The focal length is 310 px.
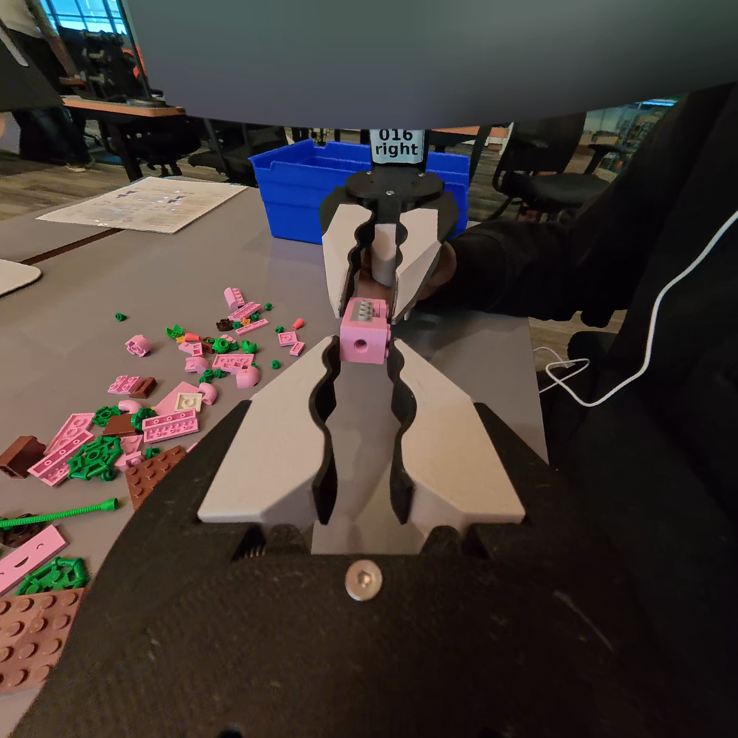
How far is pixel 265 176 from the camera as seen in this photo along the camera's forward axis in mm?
410

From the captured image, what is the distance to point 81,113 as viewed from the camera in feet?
5.95

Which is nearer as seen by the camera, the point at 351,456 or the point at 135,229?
the point at 351,456

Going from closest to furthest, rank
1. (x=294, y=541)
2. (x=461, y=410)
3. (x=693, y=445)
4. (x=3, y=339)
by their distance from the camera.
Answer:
(x=294, y=541), (x=461, y=410), (x=693, y=445), (x=3, y=339)

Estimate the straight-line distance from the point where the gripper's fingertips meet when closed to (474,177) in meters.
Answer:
4.77

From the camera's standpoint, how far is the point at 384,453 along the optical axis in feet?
0.70

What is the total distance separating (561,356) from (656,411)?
1.34 metres

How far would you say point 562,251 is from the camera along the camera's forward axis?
1.034ft

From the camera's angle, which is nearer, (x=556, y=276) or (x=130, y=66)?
(x=556, y=276)

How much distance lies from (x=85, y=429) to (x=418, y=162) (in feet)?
1.01

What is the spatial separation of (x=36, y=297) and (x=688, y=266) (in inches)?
21.64

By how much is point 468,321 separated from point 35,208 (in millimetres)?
3539

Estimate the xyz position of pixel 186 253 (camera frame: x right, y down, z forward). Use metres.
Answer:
(-0.247, -0.156, 0.419)

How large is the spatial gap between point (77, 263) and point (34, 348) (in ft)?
0.56

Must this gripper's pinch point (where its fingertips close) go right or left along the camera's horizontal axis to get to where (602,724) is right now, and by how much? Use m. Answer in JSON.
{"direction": "right", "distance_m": 0.028}

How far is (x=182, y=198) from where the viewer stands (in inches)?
22.98

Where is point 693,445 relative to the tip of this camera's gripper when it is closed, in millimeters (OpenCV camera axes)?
(167, 54, 7)

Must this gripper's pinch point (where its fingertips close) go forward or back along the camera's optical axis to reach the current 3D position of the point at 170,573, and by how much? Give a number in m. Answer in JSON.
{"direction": "back", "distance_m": 0.098}

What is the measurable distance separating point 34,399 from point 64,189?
388.2 centimetres

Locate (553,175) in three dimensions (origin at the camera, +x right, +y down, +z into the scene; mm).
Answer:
(1090, -1142, 1827)

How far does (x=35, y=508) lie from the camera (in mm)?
174

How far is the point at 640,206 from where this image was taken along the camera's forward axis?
241mm

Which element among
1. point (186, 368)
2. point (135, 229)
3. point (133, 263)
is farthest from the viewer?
point (135, 229)

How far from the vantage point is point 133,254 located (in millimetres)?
407

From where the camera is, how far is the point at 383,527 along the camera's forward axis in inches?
7.00

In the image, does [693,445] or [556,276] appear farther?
[556,276]

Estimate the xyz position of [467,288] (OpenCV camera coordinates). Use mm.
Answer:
(107, -87, 335)
